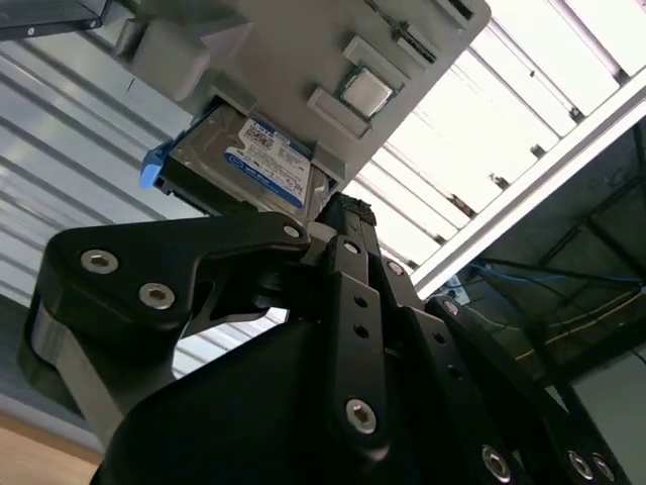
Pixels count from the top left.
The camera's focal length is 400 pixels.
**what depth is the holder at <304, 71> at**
It's about 32.1 cm away.

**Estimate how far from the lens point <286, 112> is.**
It's about 33.9 cm away.

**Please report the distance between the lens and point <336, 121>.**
I'd say 33.3 cm.

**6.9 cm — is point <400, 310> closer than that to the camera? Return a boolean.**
false

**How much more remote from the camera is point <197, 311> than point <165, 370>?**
Point <197, 311> is farther by 2.3 cm.

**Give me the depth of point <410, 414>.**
8.2 cm.

